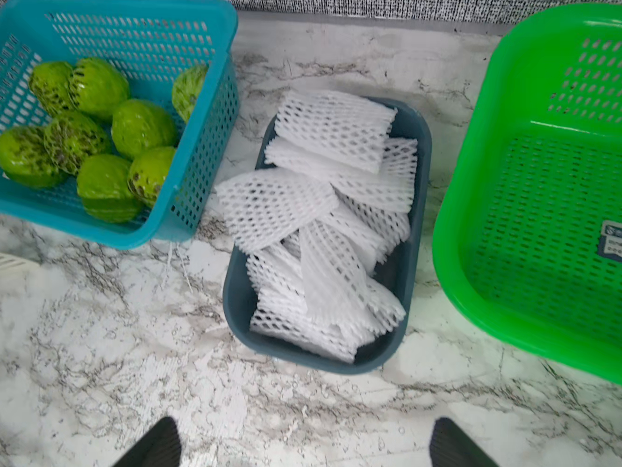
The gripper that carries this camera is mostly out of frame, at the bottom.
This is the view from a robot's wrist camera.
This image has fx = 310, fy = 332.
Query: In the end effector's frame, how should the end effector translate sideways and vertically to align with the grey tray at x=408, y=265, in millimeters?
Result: 82 mm to the right, then 34 mm down
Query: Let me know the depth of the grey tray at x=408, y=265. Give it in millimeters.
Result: 265 mm
